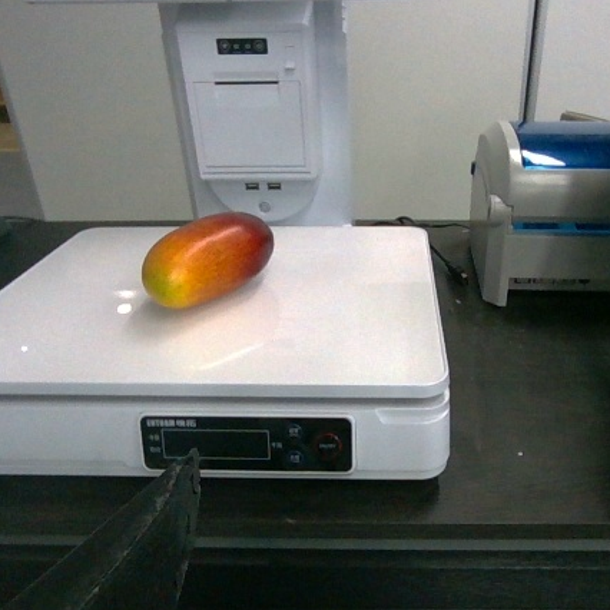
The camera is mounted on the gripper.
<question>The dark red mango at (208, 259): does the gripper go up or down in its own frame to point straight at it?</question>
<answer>down</answer>
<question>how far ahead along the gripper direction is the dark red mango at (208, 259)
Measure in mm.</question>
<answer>306</answer>
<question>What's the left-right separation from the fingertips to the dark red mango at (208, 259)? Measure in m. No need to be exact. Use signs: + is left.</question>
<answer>+0.13</answer>
